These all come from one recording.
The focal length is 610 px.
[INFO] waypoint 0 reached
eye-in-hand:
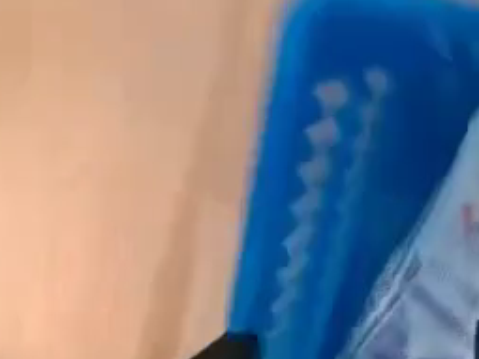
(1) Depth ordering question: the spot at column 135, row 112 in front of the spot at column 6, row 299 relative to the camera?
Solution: Yes.
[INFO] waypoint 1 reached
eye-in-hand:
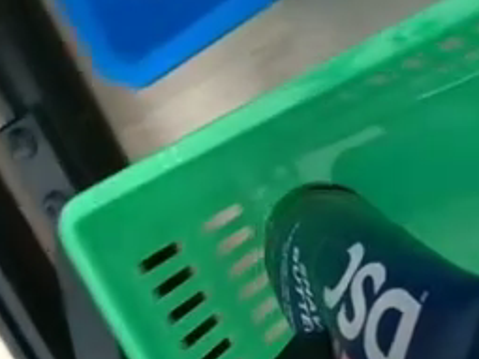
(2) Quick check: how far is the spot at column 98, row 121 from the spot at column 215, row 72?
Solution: 5.4 cm.
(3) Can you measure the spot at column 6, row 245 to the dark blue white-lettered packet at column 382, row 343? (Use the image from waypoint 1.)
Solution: 22.8 cm.
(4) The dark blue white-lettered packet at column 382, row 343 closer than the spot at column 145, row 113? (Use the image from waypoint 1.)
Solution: Yes.
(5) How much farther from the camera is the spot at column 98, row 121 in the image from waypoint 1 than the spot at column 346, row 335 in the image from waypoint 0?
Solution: 7.5 cm.
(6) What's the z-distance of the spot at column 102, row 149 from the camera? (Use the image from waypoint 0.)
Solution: 18.3 cm.
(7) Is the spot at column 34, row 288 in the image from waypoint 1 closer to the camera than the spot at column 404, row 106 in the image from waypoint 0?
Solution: No.
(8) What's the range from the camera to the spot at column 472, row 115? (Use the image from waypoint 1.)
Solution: 18.2 cm.
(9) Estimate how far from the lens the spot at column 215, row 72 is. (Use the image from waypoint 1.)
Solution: 22.0 cm.
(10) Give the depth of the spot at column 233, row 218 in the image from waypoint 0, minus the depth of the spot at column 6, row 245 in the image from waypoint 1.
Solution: -9.2 cm.
